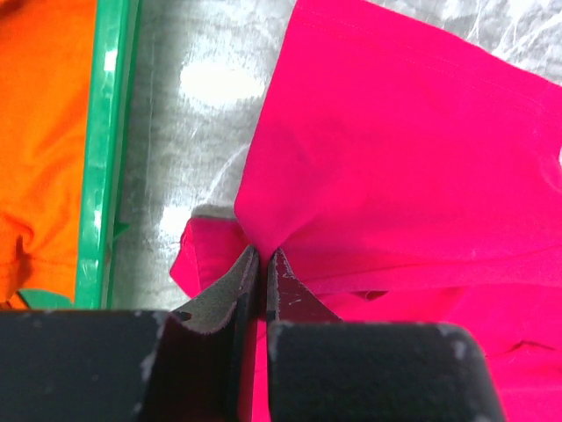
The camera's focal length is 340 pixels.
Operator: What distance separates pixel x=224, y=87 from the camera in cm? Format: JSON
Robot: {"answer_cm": 19.6}
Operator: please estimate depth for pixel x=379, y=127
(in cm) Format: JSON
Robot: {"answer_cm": 19.9}
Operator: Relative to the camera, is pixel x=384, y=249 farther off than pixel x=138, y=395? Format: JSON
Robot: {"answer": true}
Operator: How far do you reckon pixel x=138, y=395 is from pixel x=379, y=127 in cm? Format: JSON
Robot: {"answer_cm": 19.5}
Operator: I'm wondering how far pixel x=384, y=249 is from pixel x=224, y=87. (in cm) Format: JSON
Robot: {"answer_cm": 13.2}
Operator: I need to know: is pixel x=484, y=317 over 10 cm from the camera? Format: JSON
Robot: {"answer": true}
